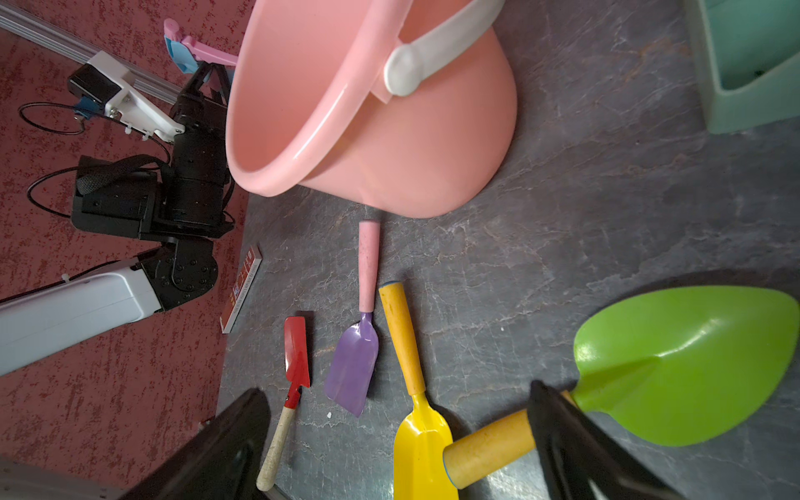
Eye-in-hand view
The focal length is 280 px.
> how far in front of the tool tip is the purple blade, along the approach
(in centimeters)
16.8 cm.
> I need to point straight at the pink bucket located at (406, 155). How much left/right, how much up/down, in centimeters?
Shift 0.6 cm right and 5.5 cm up.
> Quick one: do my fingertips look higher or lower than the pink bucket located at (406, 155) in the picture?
In the picture, the fingertips appear lower than the pink bucket located at (406, 155).
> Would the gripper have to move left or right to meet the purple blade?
Left, I think.
